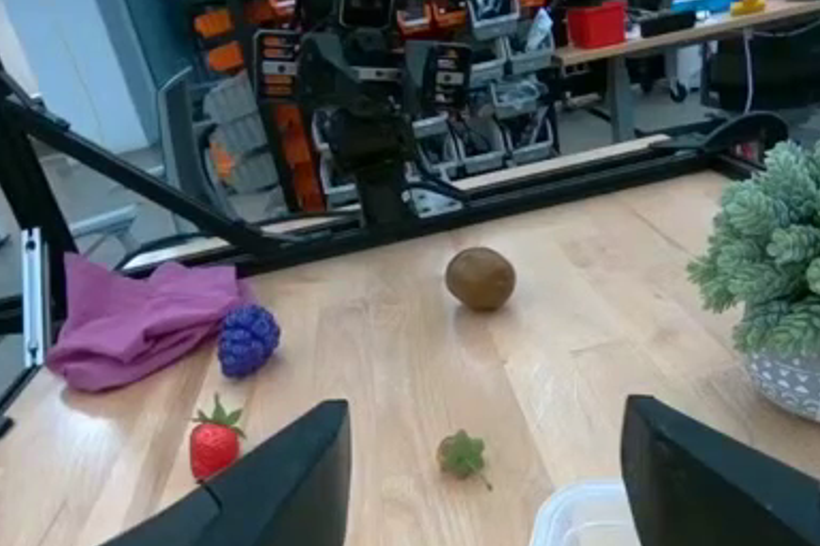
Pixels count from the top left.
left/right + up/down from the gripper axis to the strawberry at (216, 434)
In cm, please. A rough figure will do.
Left 14 centimetres and down 17 centimetres.

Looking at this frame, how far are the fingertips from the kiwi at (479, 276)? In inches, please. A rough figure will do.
18 inches.

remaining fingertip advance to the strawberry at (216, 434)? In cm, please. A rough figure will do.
29 centimetres.

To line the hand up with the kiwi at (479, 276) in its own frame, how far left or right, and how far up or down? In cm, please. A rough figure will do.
Right 4 centimetres and down 11 centimetres.

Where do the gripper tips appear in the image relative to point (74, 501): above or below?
Above.

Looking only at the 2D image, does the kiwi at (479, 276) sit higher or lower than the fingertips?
Higher.

